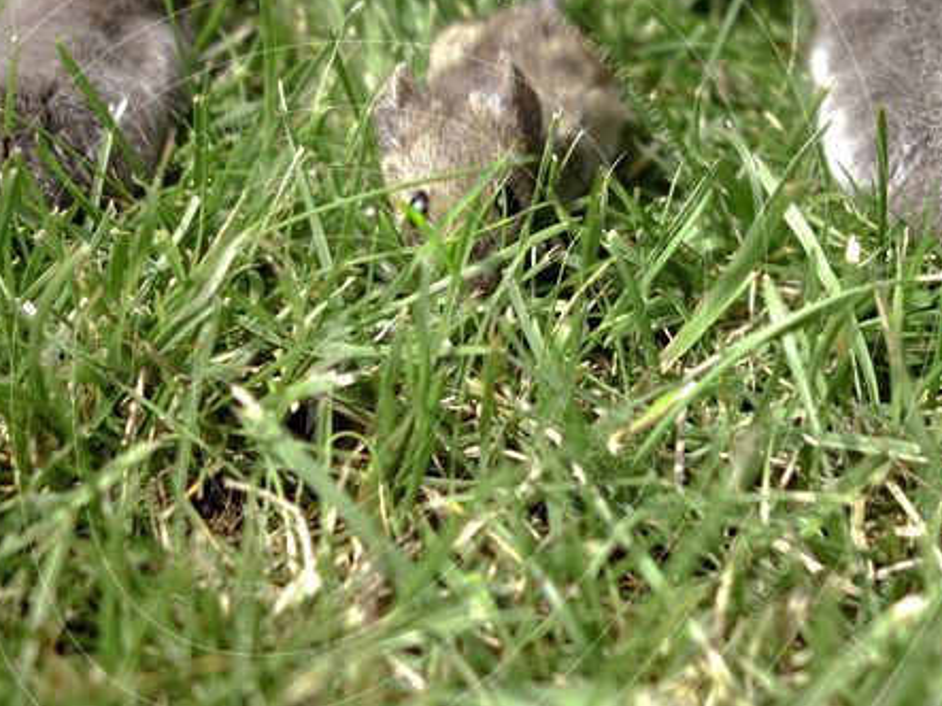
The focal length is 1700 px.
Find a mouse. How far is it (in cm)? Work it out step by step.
Location: (498, 111)
Edges: (400, 222), (579, 30)
Size in the image = √((579 - 400)² + (222 - 30)²) = 262 px
Physical size ≈ 3.4 cm
Depth = focal length × physical size / size in the image = 1700 × 3.4 / 262 = 22.1 cm
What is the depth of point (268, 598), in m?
0.181
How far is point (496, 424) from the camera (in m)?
0.196
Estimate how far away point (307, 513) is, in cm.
19.1
